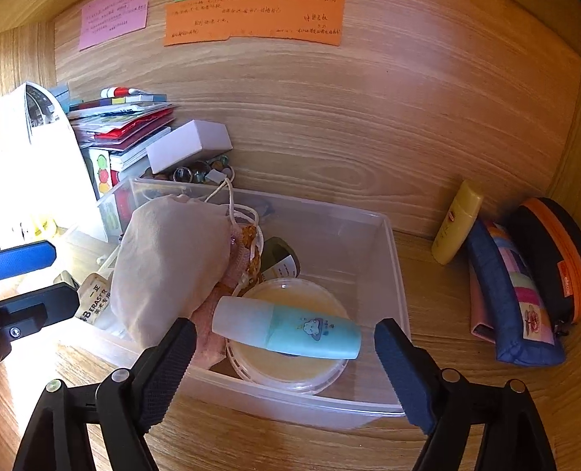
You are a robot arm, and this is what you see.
When you look at this picture and think about how far things are from the camera, which would you say is nearer, the point at (205,461) or the point at (89,227)?
The point at (205,461)
When you look at this picture and think about how far things are from the camera, which would you say is nearer, the point at (394,455) or the point at (134,190)?
The point at (394,455)
When you look at this picture and think about how far things are from the camera, which would you say is nearer, the point at (498,281) or the point at (131,284)?
The point at (131,284)
How far back from the lens is the point at (309,454) in cm?
About 12.2 centimetres
How far does the point at (205,461) sit from the point at (309,454) in cm?
About 6.7 centimetres
